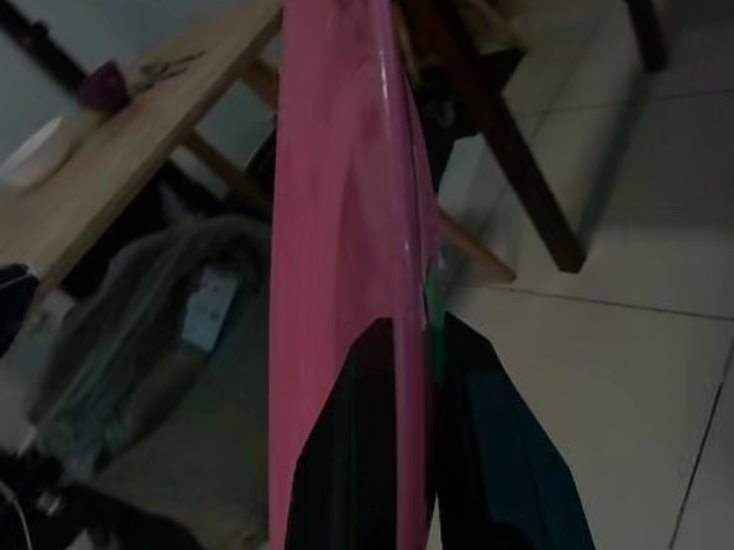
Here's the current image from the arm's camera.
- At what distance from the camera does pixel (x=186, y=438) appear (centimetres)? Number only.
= 94.1
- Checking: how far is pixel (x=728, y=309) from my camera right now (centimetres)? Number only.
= 93.1
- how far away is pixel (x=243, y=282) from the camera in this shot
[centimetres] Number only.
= 96.7
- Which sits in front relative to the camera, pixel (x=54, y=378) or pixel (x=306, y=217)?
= pixel (x=306, y=217)
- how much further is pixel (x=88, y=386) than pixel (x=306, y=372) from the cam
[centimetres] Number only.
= 67.7
